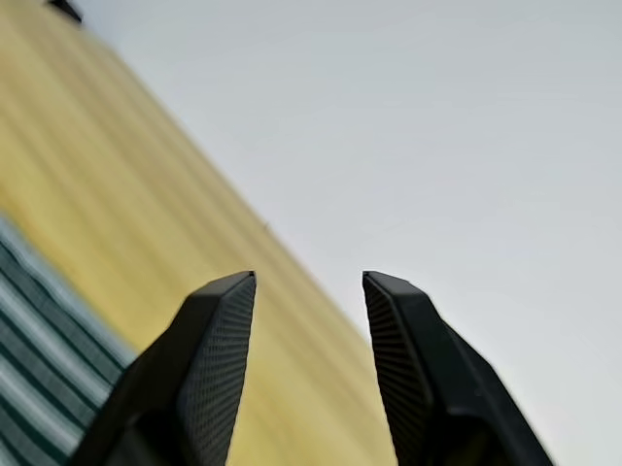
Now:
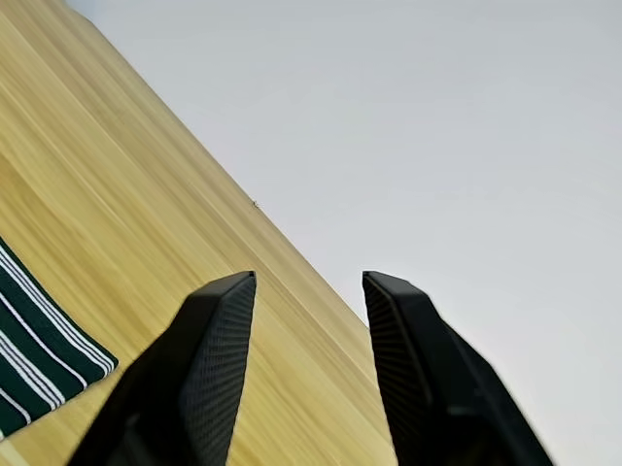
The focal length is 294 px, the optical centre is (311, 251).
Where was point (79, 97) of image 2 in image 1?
[93, 126]
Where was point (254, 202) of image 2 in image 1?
[264, 226]
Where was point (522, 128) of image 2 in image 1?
[546, 150]
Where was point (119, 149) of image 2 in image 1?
[129, 177]
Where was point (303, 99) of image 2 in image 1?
[316, 125]
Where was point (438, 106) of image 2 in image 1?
[455, 129]
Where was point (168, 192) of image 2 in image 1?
[176, 220]
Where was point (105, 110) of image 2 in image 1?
[119, 138]
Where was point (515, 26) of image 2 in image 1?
[534, 47]
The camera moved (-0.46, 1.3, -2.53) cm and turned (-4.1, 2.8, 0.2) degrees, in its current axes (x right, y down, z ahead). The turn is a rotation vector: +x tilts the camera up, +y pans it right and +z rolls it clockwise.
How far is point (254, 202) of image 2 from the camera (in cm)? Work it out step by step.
Same point in image 1: (264, 226)
Lens distortion: small
With the camera's turn undone = (264, 226) rotated by (4.1, -2.8, -0.2) degrees = (249, 205)
Parallax in x = 249 - 254 = -5 px, too small to triangulate
Depth ≈ 75.2 cm
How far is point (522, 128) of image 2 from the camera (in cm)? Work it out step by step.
Same point in image 1: (546, 150)
Lens distortion: small
With the camera's turn undone = (546, 150) rotated by (4.1, -2.8, -0.2) degrees = (529, 129)
Parallax in x = 529 - 522 = 7 px, too small to triangulate
Depth ≈ 58.4 cm
